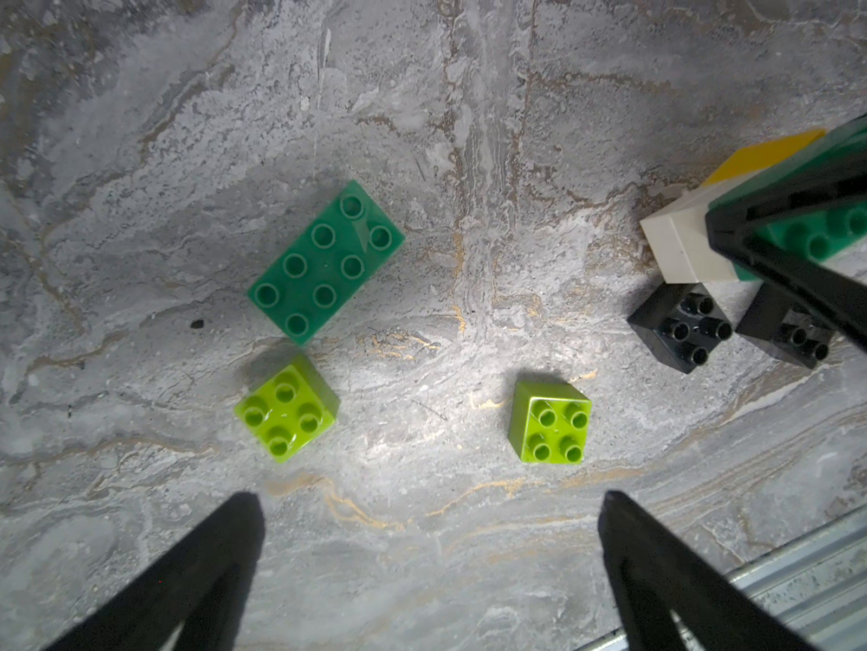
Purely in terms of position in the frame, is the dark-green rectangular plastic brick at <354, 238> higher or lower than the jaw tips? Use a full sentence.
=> The dark-green rectangular plastic brick at <354, 238> is higher in the frame.
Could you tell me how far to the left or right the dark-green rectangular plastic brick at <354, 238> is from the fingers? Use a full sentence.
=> Lining my fingers up with the dark-green rectangular plastic brick at <354, 238> takes a sideways move of 3.1 centimetres left.
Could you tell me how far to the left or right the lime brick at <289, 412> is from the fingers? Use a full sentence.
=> Lining my fingers up with the lime brick at <289, 412> takes a sideways move of 6.0 centimetres left.
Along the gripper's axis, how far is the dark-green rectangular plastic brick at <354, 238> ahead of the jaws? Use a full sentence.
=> Measured along the approach axis, the fingertips are short of the dark-green rectangular plastic brick at <354, 238> by 8.2 centimetres.
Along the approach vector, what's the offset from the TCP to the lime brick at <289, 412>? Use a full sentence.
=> Ignoring sideways offset, the lime brick at <289, 412> is ahead of the fingertips along the gripper's axis by 5.8 centimetres.
